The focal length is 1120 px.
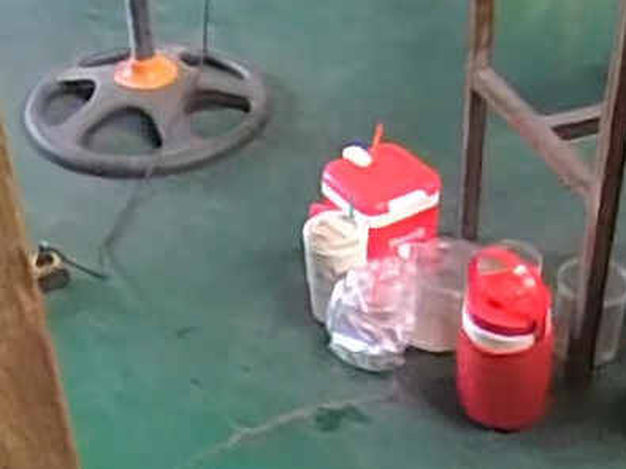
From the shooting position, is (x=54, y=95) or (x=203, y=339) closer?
(x=203, y=339)

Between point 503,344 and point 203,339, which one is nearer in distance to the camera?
point 503,344

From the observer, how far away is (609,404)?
1633mm

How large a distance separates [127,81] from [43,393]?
1851 mm

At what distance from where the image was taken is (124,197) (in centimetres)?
207.7

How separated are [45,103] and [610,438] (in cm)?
133.7

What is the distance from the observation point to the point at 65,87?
89.89 inches

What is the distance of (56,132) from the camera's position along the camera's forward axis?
2.17 m

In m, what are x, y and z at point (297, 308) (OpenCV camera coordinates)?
(-0.025, 0.115, 1.766)

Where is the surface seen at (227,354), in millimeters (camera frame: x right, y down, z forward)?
(-125, 175, 1658)

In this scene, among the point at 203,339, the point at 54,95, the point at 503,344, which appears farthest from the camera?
the point at 54,95

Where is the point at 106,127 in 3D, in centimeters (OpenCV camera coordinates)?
(-39.2, -20.4, 212.9)

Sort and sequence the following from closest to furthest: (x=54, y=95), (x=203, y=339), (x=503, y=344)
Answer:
(x=503, y=344)
(x=203, y=339)
(x=54, y=95)

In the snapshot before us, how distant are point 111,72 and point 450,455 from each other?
3.534 ft

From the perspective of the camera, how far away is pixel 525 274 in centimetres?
144.4

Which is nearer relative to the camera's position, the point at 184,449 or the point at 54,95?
the point at 184,449

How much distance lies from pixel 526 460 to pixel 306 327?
0.39 m

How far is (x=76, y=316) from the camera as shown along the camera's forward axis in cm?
180.0

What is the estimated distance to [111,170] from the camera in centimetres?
210.4

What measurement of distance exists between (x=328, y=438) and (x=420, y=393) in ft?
0.52

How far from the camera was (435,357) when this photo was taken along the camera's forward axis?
65.36 inches

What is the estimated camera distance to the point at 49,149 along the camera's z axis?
7.038 ft

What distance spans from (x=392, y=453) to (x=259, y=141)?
797 mm
